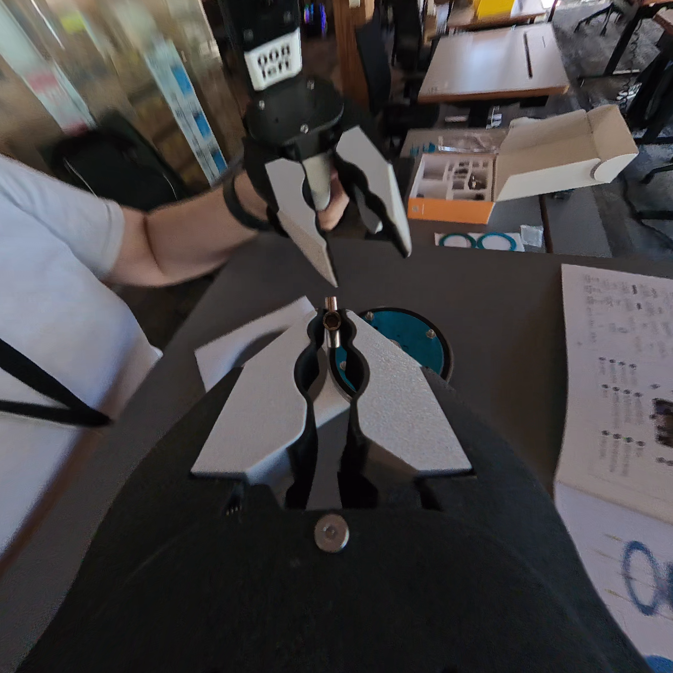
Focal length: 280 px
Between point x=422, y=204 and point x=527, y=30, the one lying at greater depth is point x=527, y=30.
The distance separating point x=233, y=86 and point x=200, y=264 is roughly 16.2 feet.
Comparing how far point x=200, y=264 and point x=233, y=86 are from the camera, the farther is point x=233, y=86.
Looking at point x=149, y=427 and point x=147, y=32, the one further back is point x=147, y=32.
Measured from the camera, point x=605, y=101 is 9.3 feet away.
